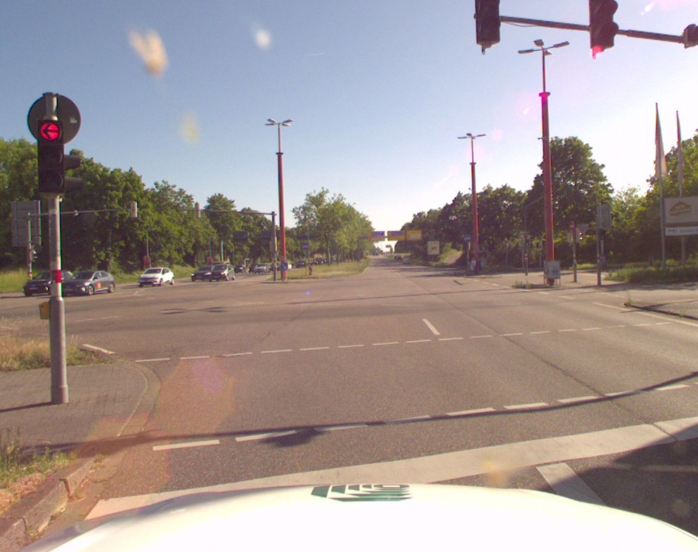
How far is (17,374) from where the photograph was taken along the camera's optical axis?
29.7 feet

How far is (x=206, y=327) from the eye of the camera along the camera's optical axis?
14385mm

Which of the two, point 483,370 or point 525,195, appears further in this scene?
point 525,195

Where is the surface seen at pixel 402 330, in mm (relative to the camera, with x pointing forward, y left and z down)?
(13104, -1192, 1164)

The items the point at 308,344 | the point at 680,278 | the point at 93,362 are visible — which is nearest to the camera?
the point at 93,362

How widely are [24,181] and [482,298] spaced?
72.2 m

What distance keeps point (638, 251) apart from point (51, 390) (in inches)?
2685

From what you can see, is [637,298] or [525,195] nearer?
[637,298]

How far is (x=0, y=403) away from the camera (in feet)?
22.7

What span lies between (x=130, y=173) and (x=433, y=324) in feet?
196

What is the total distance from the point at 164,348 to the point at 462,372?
5.85m

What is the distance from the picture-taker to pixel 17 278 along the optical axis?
177 feet

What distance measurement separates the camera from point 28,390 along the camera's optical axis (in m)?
7.76

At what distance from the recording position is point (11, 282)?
52361 mm

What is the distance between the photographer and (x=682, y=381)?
7335 millimetres

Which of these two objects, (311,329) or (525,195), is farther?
(525,195)

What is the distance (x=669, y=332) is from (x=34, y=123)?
38.3ft

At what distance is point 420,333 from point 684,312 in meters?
7.52

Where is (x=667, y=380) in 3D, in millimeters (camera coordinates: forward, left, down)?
(7379, -3919, 1260)

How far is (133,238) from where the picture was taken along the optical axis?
73.6 meters

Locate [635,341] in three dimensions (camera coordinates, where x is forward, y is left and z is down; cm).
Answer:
(1092, -524, 117)

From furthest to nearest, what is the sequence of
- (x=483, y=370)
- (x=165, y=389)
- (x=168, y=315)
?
(x=168, y=315)
(x=483, y=370)
(x=165, y=389)

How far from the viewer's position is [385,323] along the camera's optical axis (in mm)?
14537
